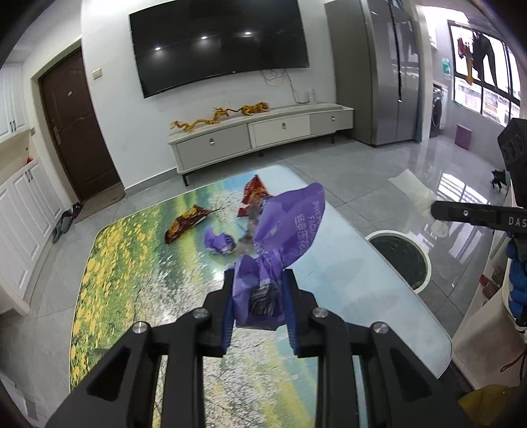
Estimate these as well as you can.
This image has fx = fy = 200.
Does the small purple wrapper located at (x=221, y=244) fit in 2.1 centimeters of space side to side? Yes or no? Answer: No
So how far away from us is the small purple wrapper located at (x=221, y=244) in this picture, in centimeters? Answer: Approximately 30.7 centimeters
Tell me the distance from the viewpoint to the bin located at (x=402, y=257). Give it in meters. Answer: Approximately 0.558 meters
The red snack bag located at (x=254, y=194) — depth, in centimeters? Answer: Approximately 39.5 centimeters
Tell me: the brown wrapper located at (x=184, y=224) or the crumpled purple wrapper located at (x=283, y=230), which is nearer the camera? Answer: The crumpled purple wrapper
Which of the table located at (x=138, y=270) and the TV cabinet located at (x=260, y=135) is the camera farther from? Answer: The TV cabinet
